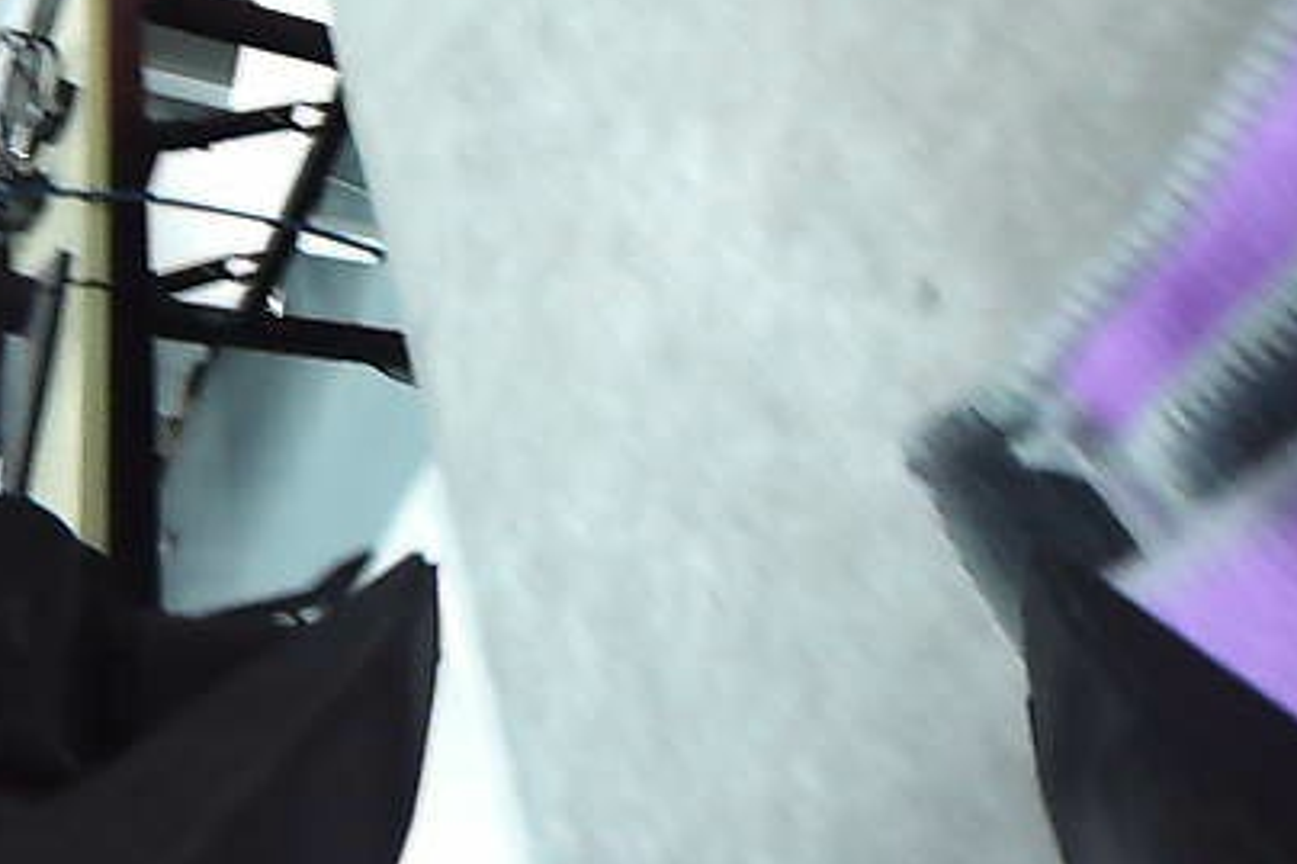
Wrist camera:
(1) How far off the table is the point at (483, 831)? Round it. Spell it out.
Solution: zero centimetres
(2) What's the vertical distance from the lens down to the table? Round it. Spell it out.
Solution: fourteen centimetres
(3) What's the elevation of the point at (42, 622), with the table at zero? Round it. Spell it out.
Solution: nine centimetres
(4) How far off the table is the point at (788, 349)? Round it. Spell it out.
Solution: zero centimetres
